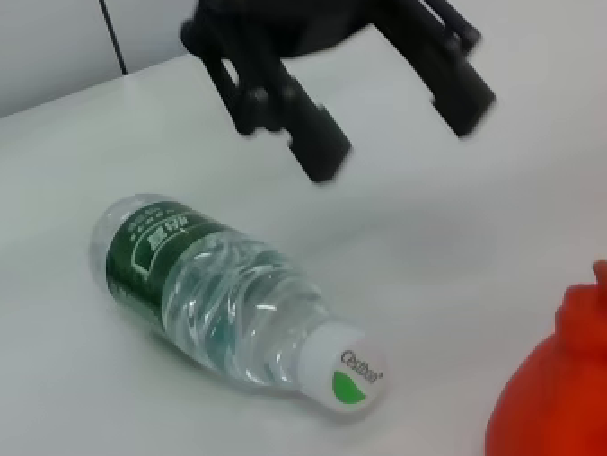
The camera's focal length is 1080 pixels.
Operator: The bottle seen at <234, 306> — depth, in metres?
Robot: That's 0.445 m.
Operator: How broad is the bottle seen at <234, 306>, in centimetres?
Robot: About 6.1 cm, judging by the image.
